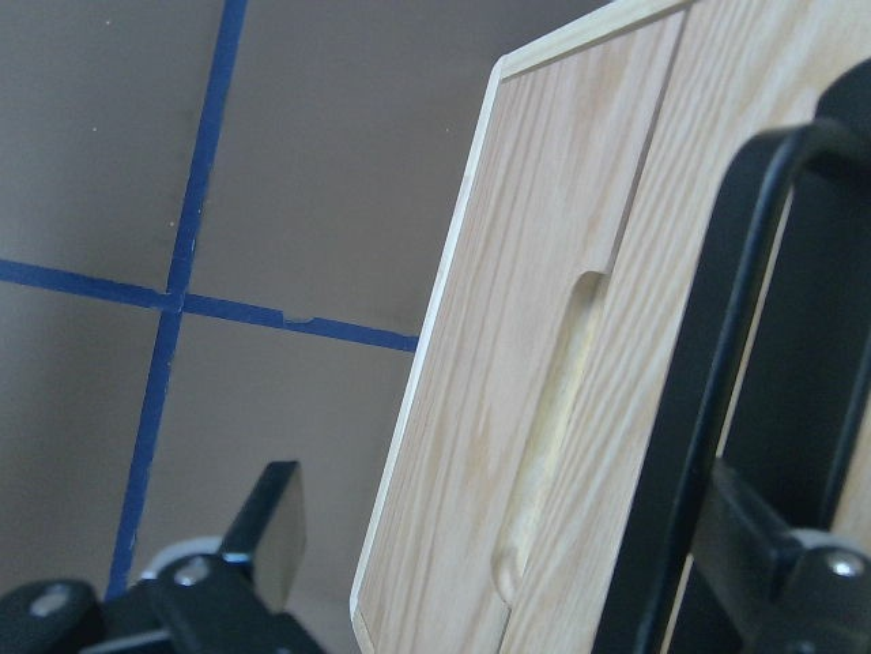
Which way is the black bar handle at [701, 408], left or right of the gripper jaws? right
